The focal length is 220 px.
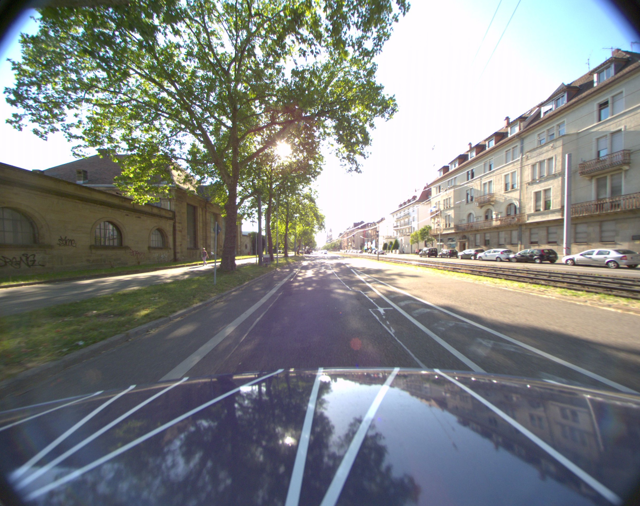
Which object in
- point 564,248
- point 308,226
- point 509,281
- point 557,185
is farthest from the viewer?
point 308,226

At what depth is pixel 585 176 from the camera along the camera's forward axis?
826 inches

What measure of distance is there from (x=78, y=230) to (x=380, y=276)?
62.0ft

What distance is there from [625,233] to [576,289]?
18744 mm

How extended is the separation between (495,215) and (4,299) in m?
43.6

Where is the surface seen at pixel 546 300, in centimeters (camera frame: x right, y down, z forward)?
(634, 127, 633)

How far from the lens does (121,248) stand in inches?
668

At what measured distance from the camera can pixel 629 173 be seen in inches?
726

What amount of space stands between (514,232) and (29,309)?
4072cm

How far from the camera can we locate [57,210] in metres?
12.9

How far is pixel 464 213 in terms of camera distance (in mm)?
38813

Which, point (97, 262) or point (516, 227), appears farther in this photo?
point (516, 227)

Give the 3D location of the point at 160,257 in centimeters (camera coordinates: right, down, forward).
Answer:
(-1531, 16, 2139)

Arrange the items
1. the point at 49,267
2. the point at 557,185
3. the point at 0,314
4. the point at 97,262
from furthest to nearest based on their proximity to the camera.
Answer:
the point at 557,185, the point at 97,262, the point at 49,267, the point at 0,314

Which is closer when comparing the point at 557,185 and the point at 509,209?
the point at 557,185

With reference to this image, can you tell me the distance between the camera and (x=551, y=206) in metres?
23.7

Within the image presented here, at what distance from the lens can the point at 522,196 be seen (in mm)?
27923

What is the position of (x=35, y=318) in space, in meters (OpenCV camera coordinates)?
(-6.66, 1.46, 5.24)

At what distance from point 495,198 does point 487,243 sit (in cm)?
664

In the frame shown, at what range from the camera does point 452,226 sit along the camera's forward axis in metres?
40.9

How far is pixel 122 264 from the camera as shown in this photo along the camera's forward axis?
1711cm

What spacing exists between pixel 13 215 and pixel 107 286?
715cm
